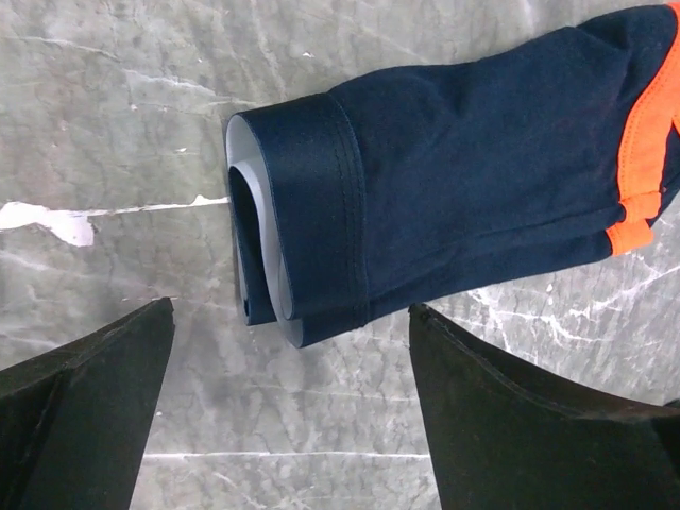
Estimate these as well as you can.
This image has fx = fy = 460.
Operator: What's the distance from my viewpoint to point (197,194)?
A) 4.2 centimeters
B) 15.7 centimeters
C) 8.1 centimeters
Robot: B) 15.7 centimeters
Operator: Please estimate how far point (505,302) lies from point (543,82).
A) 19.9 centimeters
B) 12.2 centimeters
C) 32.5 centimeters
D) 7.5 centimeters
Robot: B) 12.2 centimeters
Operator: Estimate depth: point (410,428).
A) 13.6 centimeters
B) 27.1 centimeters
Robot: B) 27.1 centimeters
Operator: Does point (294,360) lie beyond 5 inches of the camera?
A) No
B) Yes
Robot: B) Yes
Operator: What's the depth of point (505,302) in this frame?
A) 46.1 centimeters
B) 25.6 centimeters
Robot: B) 25.6 centimeters
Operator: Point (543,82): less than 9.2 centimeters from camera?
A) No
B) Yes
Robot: A) No
